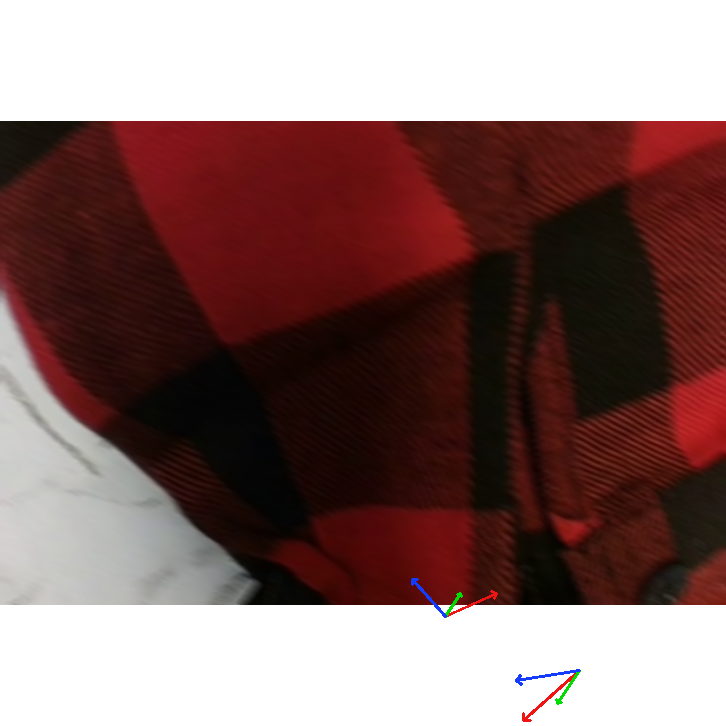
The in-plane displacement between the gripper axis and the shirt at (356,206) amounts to 6 mm to the left and 72 mm up.
